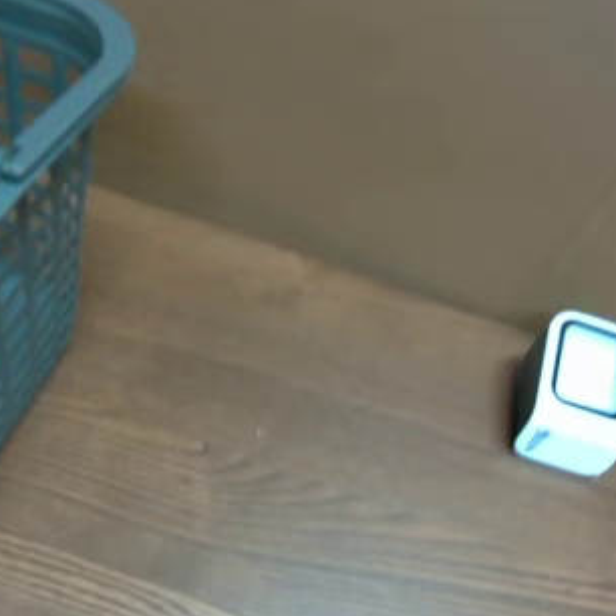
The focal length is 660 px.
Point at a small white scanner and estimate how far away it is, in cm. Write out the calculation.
Location: (580, 369)
Edge pixels: (559, 467), (596, 316)
Size in the image = √((596 - 559)² + (467 - 316)²) = 155 px
True size ≈ 14.1 cm
Depth = focal length · true size / size in the image = 660 · 14.1 / 155 = 60.0 cm
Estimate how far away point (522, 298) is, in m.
0.678
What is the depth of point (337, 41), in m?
0.537
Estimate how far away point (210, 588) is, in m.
0.476
